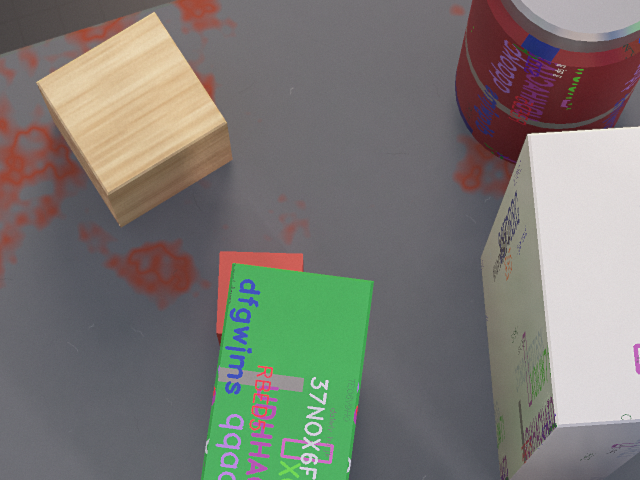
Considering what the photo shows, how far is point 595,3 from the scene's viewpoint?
619 millimetres

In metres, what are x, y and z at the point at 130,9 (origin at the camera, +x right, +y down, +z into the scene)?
(-0.149, -0.182, 1.535)

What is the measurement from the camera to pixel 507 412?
2.276 ft

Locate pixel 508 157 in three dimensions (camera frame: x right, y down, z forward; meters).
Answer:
(0.073, -0.032, 0.751)

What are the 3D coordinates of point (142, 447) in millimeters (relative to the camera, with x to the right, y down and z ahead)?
(-67, 78, 736)

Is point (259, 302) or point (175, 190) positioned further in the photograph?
point (175, 190)

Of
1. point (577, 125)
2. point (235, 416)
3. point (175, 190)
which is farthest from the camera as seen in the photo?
point (175, 190)

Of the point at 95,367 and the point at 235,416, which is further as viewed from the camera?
the point at 95,367

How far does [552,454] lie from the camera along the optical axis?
2.077 feet

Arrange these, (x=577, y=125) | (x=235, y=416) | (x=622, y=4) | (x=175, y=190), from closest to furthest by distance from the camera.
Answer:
(x=235, y=416) < (x=622, y=4) < (x=577, y=125) < (x=175, y=190)

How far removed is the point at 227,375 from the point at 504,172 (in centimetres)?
23.0

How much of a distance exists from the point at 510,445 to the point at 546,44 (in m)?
0.149

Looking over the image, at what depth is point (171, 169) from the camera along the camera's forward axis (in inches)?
28.53

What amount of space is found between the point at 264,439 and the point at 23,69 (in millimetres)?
265

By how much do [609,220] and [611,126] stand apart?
16.4 cm

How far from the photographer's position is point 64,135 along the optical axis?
74.8cm

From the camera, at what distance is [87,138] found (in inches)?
27.99

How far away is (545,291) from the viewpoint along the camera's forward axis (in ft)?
1.889

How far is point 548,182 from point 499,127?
143mm

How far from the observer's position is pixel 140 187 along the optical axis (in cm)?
72.2

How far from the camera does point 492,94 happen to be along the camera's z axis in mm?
698
